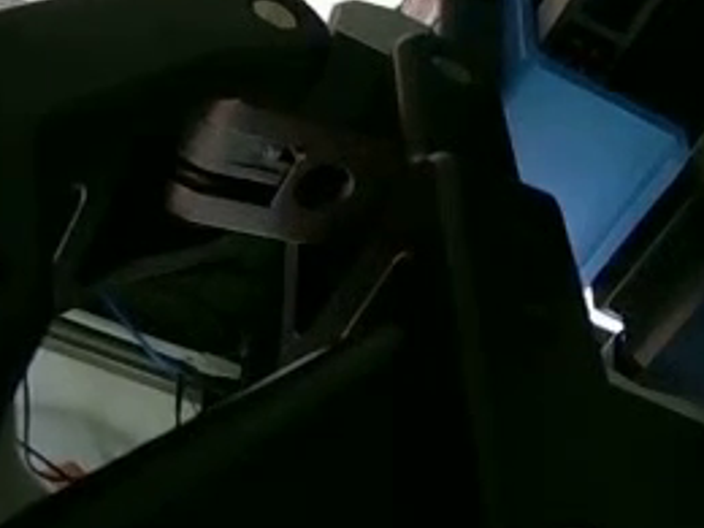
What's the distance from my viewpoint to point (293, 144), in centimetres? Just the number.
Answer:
10.6
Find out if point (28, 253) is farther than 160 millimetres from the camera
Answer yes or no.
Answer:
No
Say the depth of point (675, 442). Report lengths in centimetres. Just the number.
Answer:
8.4
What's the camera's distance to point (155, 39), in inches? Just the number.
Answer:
3.8
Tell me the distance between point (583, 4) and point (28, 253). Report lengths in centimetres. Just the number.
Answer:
7.0
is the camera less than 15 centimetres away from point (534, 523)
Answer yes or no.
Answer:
Yes
